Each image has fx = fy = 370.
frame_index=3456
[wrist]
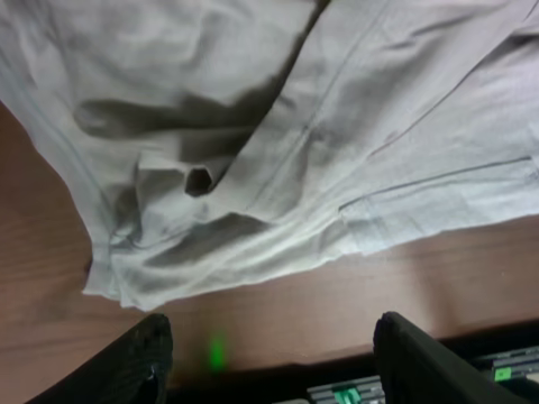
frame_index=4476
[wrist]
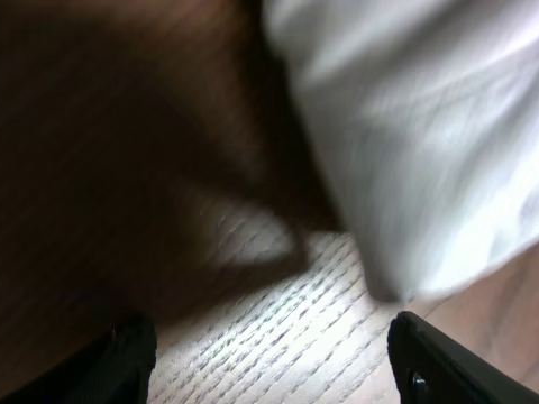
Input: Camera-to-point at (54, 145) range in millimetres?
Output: 83
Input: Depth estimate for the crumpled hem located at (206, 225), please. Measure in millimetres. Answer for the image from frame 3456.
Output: 212
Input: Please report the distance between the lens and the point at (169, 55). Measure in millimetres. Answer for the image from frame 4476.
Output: 88
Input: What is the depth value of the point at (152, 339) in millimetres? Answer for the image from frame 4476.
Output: 94
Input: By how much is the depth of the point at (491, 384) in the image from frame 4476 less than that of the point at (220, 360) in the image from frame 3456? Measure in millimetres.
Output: 288
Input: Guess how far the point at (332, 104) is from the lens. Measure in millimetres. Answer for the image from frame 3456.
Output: 162
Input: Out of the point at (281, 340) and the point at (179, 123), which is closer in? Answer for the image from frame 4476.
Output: point at (179, 123)
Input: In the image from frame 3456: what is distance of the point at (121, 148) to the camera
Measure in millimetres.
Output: 177
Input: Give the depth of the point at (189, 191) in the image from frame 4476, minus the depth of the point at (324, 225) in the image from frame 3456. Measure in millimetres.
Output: -116
